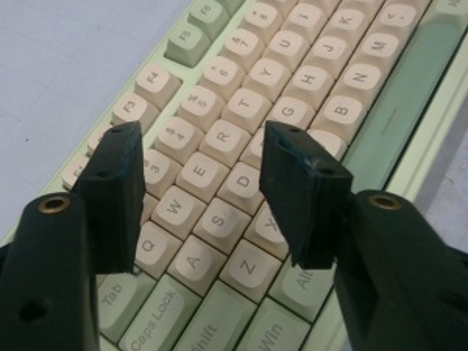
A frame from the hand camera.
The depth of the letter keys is fourteen centimetres.
